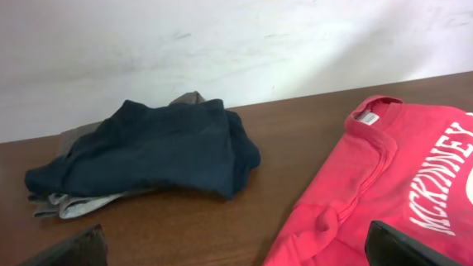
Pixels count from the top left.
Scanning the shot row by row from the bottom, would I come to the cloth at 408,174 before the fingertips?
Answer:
no
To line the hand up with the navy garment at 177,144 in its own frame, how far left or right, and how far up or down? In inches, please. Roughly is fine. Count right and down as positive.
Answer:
(-4, 4)
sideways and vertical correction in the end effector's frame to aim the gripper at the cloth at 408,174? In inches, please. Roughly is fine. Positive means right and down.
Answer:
(9, 5)
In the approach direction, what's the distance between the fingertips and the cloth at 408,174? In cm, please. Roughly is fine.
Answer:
23
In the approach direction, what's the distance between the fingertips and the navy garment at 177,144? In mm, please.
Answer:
290
